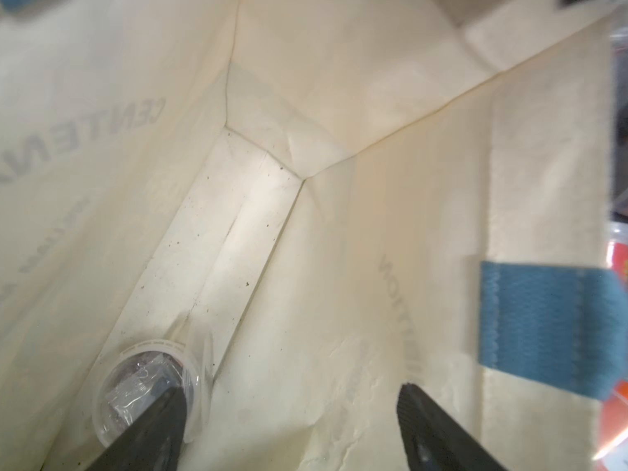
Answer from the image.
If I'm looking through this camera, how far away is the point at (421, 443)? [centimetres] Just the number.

8.1

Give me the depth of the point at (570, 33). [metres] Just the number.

0.083

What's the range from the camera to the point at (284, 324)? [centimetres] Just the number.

23.2

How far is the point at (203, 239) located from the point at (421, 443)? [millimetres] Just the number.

212

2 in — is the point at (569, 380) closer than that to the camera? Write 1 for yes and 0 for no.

0

